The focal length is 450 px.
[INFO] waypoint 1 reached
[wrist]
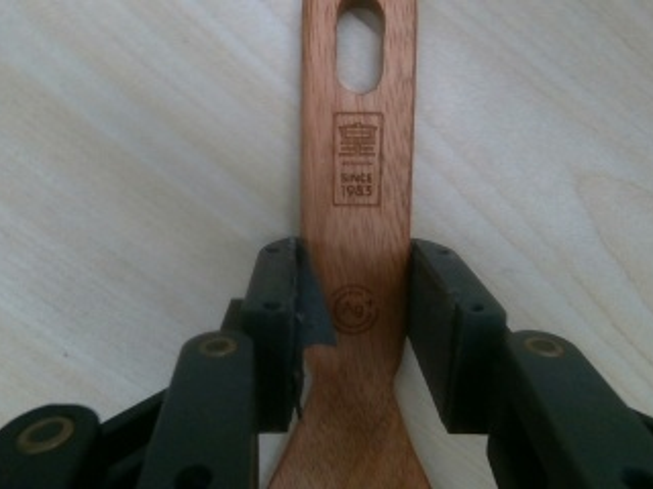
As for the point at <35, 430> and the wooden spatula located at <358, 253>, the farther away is the wooden spatula located at <358, 253>.
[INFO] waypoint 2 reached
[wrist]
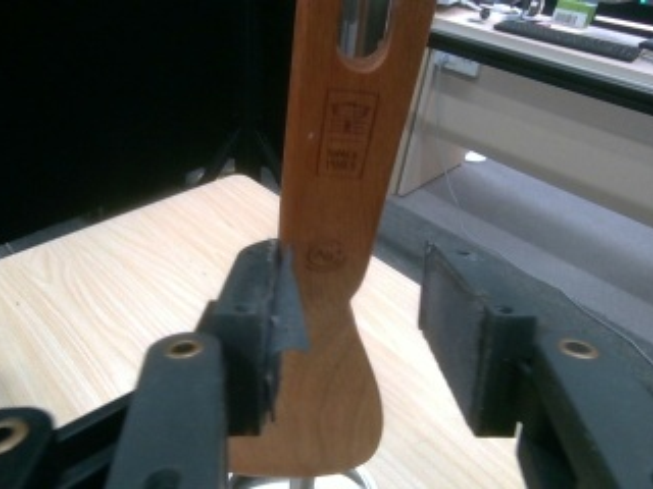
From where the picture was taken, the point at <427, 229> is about one hundred sixty-six centimetres away.
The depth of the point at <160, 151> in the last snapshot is one hundred eleven centimetres.
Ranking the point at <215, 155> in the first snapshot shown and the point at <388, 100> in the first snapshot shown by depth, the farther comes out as the point at <215, 155> in the first snapshot shown.
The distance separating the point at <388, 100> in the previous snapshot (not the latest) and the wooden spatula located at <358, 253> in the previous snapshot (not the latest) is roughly three centimetres.
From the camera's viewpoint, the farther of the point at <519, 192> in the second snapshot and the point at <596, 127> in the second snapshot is the point at <519, 192> in the second snapshot.
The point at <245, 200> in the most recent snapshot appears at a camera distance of sixty-nine centimetres.
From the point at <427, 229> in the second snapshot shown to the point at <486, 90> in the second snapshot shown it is fifty-one centimetres.
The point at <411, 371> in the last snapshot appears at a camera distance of forty-eight centimetres.
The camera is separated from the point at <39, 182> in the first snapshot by eleven centimetres.
